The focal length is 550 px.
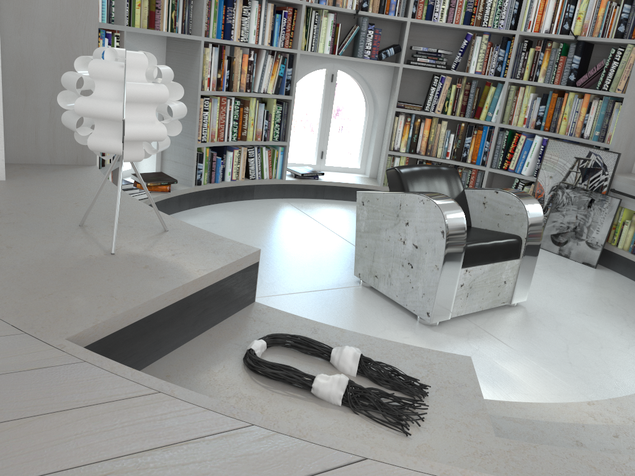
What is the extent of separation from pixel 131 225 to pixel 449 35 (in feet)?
13.5

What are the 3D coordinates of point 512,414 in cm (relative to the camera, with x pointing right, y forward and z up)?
(67, 190, -67)

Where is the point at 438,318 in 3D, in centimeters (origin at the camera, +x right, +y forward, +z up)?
(62, 283, -50)

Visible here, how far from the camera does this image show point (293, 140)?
1248 inches

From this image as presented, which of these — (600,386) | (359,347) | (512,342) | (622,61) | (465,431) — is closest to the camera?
(465,431)

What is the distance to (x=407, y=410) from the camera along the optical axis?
1263 mm

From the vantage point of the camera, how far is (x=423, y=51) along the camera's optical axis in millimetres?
4835

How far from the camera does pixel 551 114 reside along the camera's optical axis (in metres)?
4.53

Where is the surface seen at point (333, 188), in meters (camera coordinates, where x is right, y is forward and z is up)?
(0.15, 5.08, 0.30)

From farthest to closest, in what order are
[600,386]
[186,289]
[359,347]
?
[600,386] → [359,347] → [186,289]

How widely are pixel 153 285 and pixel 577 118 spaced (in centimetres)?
407

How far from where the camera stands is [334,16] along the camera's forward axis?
4.66 metres

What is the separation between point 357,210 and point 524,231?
3.10 ft

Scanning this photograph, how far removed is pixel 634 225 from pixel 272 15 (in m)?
3.19

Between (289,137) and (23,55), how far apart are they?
2.79 m

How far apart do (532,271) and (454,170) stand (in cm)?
76

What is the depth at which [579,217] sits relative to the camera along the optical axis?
14.0ft

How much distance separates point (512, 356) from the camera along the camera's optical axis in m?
2.67

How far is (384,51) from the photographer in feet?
15.8

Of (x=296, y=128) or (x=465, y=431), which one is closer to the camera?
(x=465, y=431)

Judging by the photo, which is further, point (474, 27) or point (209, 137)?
point (474, 27)

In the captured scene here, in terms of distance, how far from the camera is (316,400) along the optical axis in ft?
4.12

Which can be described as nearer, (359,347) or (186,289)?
(186,289)
